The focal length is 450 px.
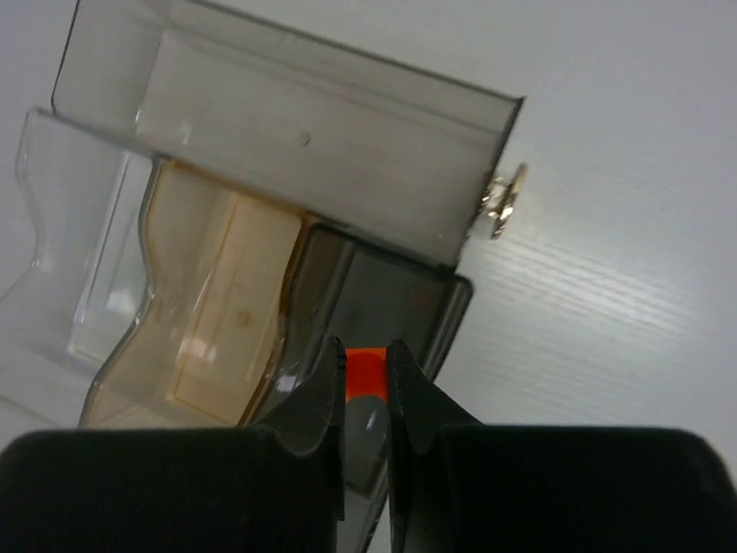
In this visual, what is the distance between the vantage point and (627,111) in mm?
239

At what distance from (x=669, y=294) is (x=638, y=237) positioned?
0.035 metres

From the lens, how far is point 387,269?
0.879ft

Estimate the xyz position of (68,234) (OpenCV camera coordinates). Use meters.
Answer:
(-0.208, -0.031, 0.304)

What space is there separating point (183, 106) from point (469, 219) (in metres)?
0.191

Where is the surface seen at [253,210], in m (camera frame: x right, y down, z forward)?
(-0.075, -0.043, 0.281)

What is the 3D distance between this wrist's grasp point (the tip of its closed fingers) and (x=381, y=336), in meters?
0.122

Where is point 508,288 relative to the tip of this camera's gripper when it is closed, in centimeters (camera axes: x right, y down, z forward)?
(7.8, -1.8, 10.8)

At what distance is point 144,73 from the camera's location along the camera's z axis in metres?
0.287

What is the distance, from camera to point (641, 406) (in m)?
0.248

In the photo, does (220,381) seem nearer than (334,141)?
No

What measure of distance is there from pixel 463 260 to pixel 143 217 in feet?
0.557

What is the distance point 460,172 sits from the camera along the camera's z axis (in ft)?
0.843

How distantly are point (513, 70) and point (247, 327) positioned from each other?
217 millimetres

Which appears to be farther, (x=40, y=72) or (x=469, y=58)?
(x=40, y=72)

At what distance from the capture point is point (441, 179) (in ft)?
0.850

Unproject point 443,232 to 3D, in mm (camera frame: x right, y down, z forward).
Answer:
(40, -27, 261)

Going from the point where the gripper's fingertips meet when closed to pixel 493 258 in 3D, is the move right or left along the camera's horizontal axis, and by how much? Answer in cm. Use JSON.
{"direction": "right", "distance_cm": 7.0}

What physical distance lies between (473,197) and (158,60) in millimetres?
216

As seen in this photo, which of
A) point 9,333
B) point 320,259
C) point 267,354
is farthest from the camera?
point 9,333

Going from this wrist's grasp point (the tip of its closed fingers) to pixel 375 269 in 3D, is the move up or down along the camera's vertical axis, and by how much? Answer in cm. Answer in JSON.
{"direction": "up", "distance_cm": 3.0}

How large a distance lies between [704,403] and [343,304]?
206mm

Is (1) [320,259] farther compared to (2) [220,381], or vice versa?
(2) [220,381]

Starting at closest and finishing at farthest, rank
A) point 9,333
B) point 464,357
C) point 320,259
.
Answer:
point 320,259 < point 464,357 < point 9,333

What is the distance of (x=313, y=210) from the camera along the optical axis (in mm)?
273

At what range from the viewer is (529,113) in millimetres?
248

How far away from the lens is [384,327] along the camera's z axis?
270 mm
